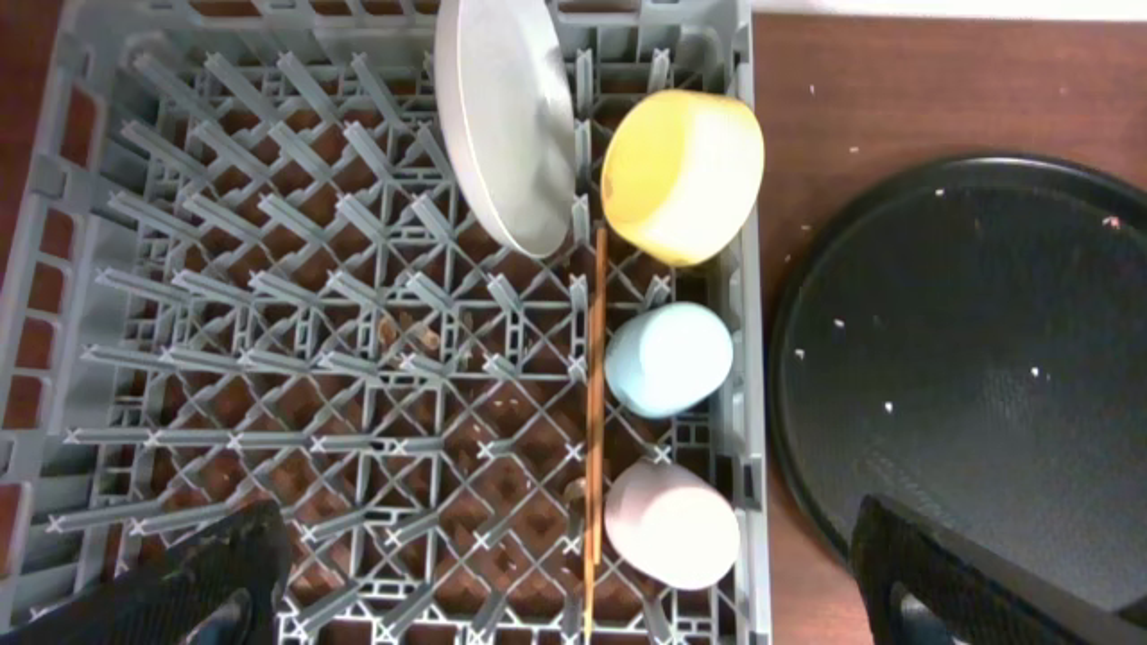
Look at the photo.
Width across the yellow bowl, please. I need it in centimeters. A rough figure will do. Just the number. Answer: 11
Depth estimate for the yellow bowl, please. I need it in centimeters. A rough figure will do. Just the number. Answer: 35
